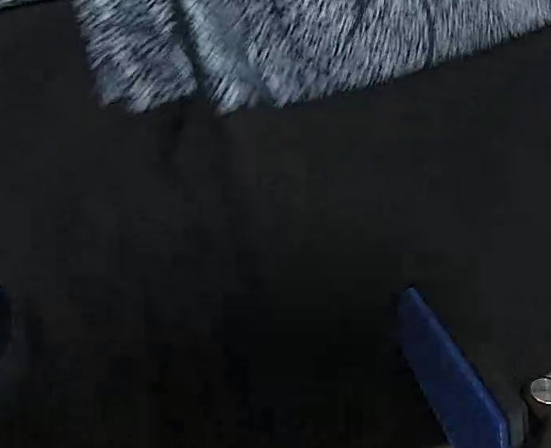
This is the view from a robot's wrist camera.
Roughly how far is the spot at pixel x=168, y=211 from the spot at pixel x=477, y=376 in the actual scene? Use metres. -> approximately 0.088m
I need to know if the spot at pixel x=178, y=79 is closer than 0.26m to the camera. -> yes
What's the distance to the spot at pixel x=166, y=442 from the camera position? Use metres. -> approximately 0.129m
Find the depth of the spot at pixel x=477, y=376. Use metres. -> approximately 0.089m
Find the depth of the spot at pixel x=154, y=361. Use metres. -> approximately 0.130m
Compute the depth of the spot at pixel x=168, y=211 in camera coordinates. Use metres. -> approximately 0.132m
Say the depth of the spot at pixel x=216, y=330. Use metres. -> approximately 0.132m
